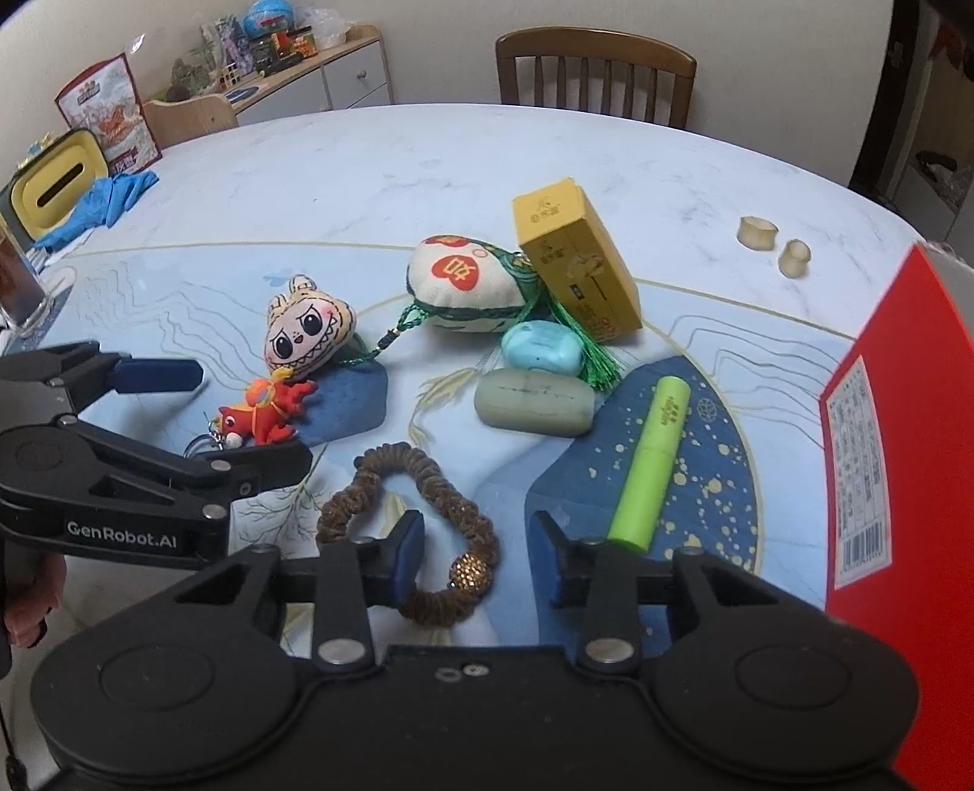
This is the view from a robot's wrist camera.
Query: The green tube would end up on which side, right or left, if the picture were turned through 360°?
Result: right
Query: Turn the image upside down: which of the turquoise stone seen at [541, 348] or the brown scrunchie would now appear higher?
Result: the brown scrunchie
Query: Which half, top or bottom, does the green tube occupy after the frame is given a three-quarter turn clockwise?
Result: top
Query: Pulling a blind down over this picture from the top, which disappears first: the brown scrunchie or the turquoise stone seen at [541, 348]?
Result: the turquoise stone
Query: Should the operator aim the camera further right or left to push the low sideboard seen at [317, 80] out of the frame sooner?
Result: right
